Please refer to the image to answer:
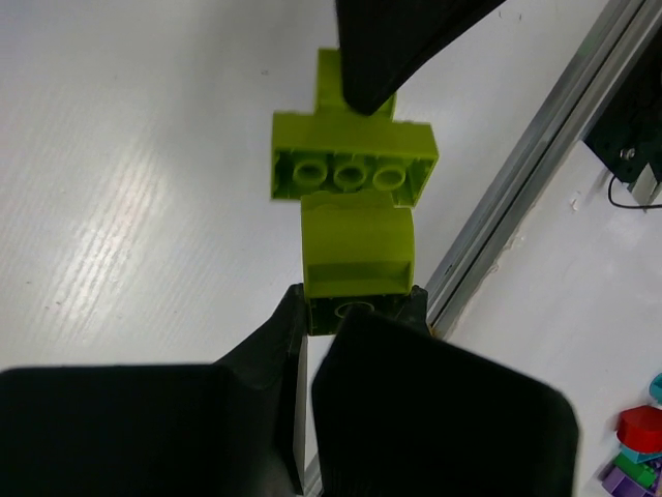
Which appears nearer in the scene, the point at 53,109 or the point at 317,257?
the point at 317,257

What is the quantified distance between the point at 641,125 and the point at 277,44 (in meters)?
0.318

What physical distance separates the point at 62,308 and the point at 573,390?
0.498 meters

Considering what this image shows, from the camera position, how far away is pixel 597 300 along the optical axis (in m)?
0.412

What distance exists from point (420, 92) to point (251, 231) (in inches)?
6.10

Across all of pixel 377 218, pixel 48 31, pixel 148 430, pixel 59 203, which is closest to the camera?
pixel 148 430

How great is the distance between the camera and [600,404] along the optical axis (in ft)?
1.561

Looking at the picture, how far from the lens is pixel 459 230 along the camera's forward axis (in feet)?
1.104

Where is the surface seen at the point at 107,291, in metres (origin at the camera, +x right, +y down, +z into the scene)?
(-0.147, 0.026, 0.265)

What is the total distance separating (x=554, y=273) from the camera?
37.9 centimetres

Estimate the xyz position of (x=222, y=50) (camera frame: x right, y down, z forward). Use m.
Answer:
(-0.065, -0.121, 0.242)

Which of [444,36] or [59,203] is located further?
[59,203]

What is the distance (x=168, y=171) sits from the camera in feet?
0.833

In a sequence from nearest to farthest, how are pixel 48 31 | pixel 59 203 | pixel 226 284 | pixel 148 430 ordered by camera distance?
pixel 148 430 → pixel 48 31 → pixel 59 203 → pixel 226 284

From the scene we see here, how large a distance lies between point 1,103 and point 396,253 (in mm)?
235

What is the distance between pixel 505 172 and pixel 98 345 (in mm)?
333

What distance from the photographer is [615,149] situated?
1.145 ft

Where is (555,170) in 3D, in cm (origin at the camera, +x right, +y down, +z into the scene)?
(19.0, -6.9, 34.1)

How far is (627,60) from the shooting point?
32.9 centimetres

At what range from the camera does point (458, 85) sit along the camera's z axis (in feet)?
0.972

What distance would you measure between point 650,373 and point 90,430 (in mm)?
624

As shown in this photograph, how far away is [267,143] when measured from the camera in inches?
10.52

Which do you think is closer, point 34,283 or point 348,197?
point 348,197
